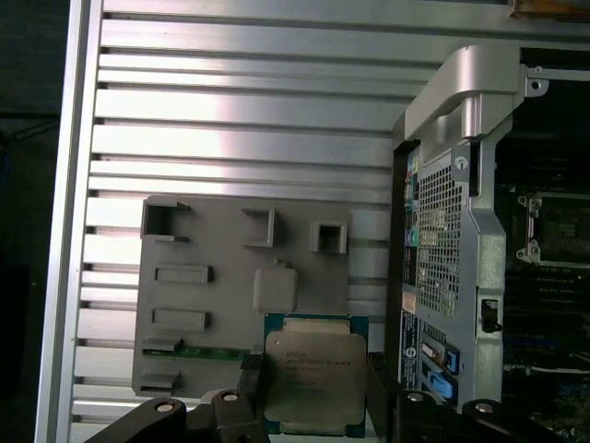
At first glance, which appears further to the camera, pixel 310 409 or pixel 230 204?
pixel 230 204

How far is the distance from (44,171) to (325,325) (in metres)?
1.427

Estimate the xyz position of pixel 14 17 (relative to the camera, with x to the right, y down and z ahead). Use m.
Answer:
(-1.003, -0.745, 1.305)

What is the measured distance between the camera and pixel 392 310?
371 millimetres

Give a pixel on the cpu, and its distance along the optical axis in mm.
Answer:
[313, 381], 153 mm

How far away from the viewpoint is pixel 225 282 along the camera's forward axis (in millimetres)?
382

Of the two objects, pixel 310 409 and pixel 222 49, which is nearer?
pixel 310 409

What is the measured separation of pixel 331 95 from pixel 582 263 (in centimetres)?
31.2

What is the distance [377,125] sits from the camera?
0.398 metres

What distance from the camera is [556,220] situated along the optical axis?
0.369 m

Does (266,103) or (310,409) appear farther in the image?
(266,103)

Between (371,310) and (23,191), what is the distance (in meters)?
1.355

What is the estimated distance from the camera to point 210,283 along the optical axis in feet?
1.254

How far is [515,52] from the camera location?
225mm

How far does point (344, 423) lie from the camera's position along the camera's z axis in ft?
0.494

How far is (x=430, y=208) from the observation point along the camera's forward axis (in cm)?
30.9

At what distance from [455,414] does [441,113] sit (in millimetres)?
216

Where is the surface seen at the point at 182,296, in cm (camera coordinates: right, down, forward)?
(-11.6, 7.4, 38.1)
